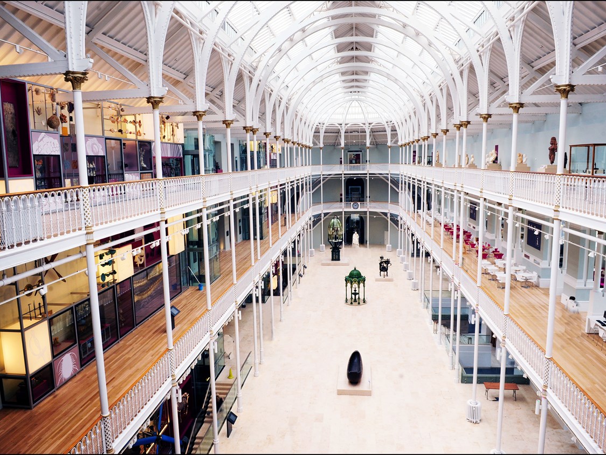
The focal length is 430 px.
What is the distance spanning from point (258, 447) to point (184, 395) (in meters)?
10.2

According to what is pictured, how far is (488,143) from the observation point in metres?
28.3

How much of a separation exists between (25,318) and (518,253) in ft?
70.6

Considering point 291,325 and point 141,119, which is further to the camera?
point 291,325

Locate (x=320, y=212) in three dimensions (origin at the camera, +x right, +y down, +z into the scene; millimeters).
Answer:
(1840, -1519, 44927)

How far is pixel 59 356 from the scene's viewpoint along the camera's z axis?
36.6 ft

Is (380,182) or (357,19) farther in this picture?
(380,182)

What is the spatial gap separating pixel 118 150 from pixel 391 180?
36503 mm

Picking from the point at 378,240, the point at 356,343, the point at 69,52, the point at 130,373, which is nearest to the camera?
the point at 69,52

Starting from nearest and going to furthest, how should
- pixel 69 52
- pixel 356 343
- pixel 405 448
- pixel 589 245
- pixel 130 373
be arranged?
pixel 405 448
pixel 69 52
pixel 130 373
pixel 589 245
pixel 356 343

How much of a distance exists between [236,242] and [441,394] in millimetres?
15558

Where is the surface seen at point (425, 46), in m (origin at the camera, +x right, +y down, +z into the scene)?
(5.25, -7.75, 18.36)

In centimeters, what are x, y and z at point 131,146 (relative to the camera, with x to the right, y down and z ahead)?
(-676, -319, 1703)

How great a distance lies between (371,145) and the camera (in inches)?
1965

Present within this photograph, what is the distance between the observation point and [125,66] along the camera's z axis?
15.2 metres

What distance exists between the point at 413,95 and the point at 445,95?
6683 mm

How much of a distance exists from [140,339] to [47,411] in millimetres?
4015

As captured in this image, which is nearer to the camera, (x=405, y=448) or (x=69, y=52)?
(x=405, y=448)

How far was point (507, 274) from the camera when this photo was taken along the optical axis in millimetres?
12898

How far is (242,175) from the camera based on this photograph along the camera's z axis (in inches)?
695

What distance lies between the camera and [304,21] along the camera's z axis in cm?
1791

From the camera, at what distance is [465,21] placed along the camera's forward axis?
525 inches

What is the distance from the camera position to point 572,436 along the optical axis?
9104 millimetres
